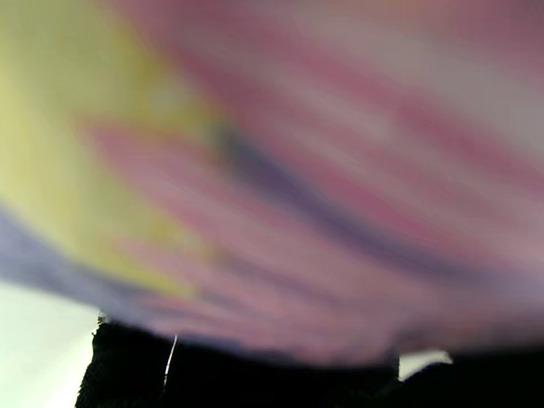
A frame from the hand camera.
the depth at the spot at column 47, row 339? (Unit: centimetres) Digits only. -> 43.1
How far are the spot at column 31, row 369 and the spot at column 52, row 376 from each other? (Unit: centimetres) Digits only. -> 2.9
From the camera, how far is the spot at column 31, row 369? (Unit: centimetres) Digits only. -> 41.5
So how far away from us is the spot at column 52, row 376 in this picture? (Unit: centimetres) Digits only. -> 42.0
